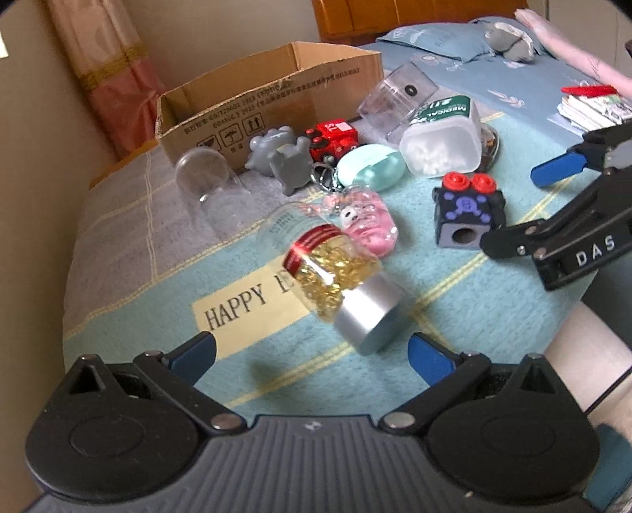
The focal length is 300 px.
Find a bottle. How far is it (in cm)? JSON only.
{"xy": [341, 280], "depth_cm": 14.3}
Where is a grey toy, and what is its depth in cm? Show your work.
Location: (290, 161)
Edges: (274, 176), (311, 158)
Size in pixels = √((311 - 274)² + (176 - 158)²) = 41 px
Real size ≈ 3.4 cm
Distance = focal length × real size / size in pixels = 300 × 3.4 / 41 = 24.9 cm
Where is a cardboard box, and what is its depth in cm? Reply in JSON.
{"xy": [299, 86], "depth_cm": 25.0}
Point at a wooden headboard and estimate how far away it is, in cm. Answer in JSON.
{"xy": [350, 22], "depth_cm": 87.8}
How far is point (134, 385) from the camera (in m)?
0.08
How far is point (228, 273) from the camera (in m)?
0.21
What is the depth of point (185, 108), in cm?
40.6
